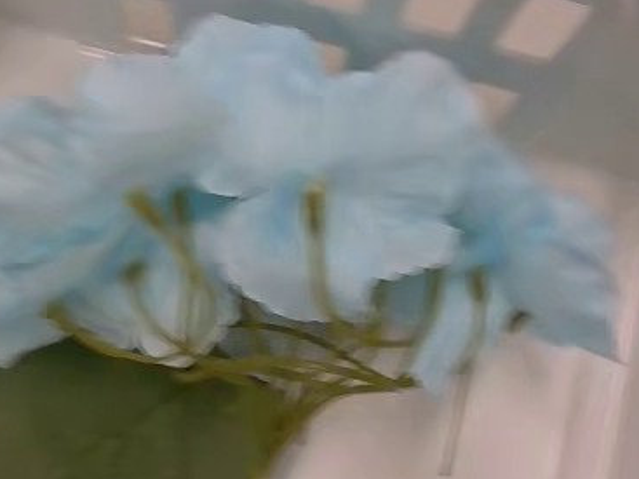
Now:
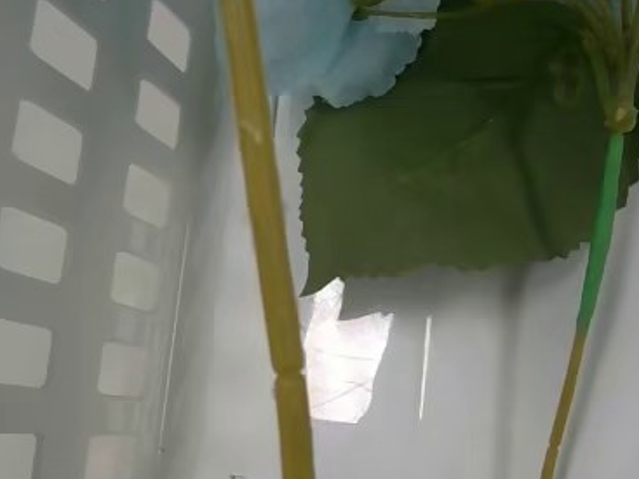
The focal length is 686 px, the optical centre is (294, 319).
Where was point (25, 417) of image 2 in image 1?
out of view
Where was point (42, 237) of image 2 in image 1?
out of view
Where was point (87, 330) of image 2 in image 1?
out of view
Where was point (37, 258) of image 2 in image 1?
out of view
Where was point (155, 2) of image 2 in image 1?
out of view
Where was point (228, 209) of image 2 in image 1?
out of view
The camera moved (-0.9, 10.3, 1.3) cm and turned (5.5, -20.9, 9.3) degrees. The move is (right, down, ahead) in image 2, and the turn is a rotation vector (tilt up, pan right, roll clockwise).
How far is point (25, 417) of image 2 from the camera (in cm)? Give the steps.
In image 1: out of view, so can't triangulate
Estimated depth ≈ 15.8 cm
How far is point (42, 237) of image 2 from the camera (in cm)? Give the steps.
In image 1: out of view, so can't triangulate
Estimated depth ≈ 16.0 cm
